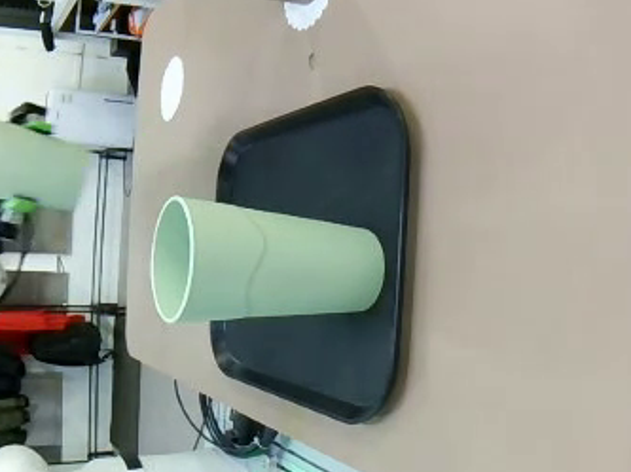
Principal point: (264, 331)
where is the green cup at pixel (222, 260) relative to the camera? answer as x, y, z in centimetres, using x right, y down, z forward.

(-2.9, -5.0, 43.9)

